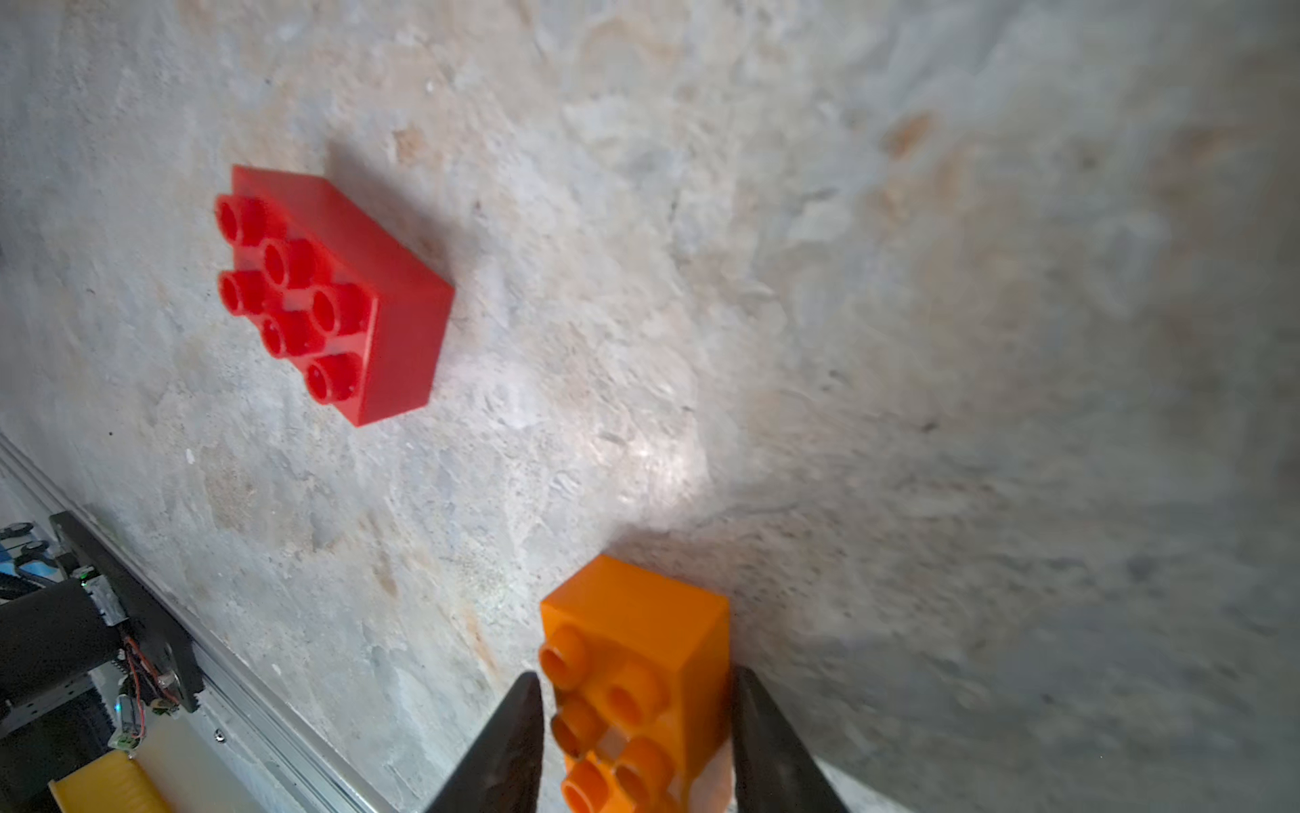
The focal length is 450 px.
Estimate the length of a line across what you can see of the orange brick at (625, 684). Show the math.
Real size ≈ 3.4 cm
Opposite edges: (553, 684), (728, 684)
Size in the image = 728 - 553 = 175 px
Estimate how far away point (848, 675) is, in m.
0.08
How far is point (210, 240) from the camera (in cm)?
14.8
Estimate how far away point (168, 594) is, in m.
0.29
